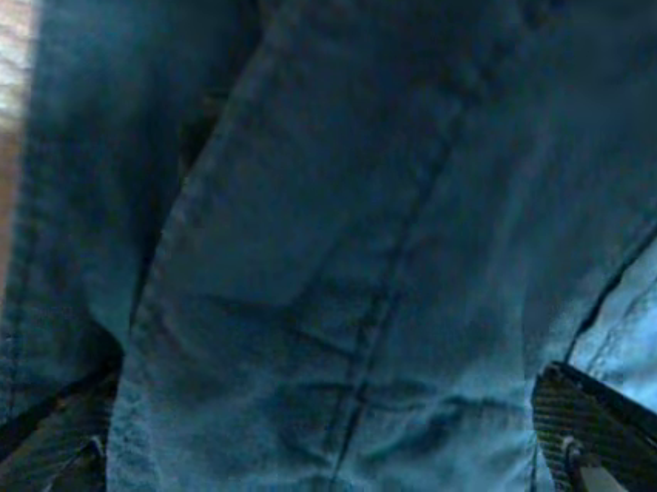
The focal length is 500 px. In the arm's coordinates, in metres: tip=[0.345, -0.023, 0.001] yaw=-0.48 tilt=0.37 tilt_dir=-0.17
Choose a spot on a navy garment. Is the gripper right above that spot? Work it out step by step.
Navy garment: at (497, 192)
Going straight down, the gripper lands at: (309, 361)
Error right in the picture ≈ 0.042 m
Error up in the picture ≈ 0.033 m
Picture right, in the arm's axes = (cos(yaw), sin(yaw)) = (cos(-0.48), sin(-0.48)) = (0.887, -0.462)
Picture up, in the arm's axes = (-sin(yaw), cos(yaw)) = (0.462, 0.887)
Move = error right · picture right + error up · picture up = 0.042 · (0.887, -0.462) + 0.033 · (0.462, 0.887) = (0.053, 0.010) m
Goal = tip + move = (0.345, -0.023) + (0.053, 0.010) = (0.398, -0.013) m
Length of the move = √(0.053² + 0.010²) = 0.054 m
Lined up (within 0.02 m)? 0.054 ≥ 0.02, so no
